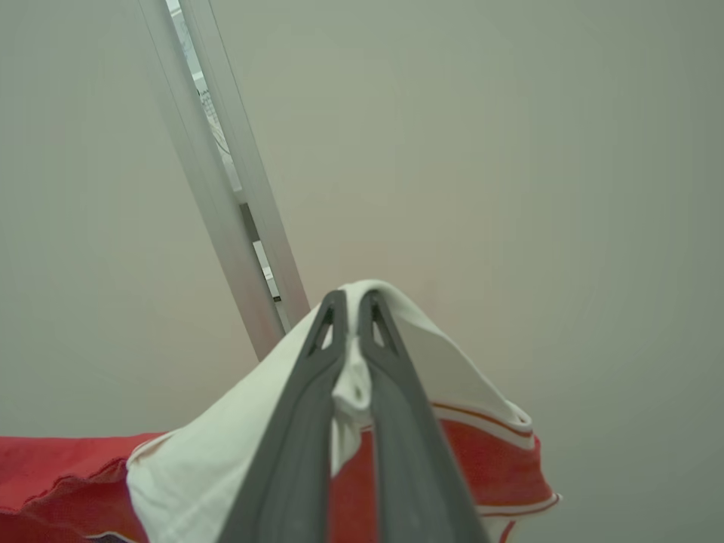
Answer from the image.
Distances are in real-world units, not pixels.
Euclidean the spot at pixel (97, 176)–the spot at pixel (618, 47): 53.9 cm.
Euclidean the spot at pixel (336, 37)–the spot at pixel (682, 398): 49.6 cm.
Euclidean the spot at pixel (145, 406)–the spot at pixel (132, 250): 21.1 cm.
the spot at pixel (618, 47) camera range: 32.4 cm.
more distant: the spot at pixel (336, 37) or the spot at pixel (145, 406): The spot at pixel (145, 406).
